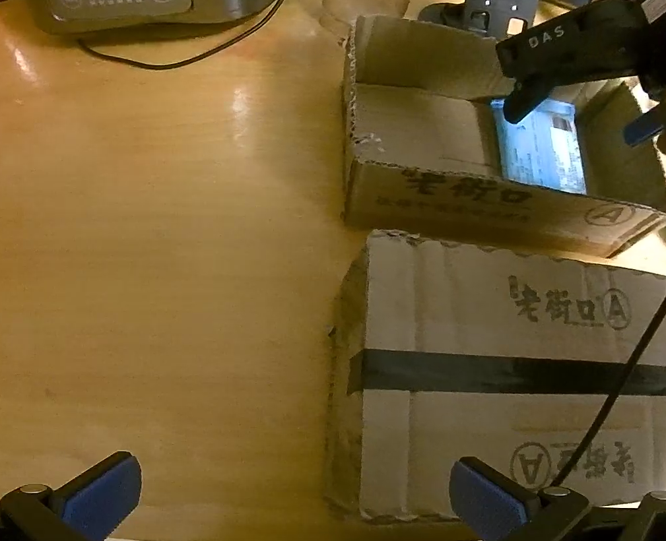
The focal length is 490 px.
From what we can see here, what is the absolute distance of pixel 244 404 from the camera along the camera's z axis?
28.0 centimetres

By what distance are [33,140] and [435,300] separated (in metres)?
0.322

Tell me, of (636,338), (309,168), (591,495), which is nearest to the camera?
(591,495)

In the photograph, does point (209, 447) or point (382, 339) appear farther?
point (209, 447)

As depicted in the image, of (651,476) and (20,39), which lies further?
(20,39)

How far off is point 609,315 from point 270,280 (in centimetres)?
20.4

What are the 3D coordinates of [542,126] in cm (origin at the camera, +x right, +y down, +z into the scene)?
(16.7, -12.0, 35.7)

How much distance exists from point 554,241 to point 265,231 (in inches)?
8.05

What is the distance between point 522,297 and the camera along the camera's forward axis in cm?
23.2

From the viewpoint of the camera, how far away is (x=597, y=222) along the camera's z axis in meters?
0.301

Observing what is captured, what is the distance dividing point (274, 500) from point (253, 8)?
0.348 meters

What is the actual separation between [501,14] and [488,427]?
33.1 cm

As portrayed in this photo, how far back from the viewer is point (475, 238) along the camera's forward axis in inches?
13.22

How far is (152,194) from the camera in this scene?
0.321m

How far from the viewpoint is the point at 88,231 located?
1.004ft

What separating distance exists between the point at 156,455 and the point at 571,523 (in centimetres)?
24.8

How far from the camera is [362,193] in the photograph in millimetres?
288

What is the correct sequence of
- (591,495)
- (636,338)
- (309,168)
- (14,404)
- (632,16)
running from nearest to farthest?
(632,16) < (591,495) < (636,338) < (14,404) < (309,168)

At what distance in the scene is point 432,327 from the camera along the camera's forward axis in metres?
0.220

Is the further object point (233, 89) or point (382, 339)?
point (233, 89)

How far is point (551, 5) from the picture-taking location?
1.558 ft

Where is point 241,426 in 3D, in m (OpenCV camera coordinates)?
(-0.054, 0.091, 0.275)

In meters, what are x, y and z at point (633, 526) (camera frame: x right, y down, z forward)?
(0.057, 0.044, 0.069)
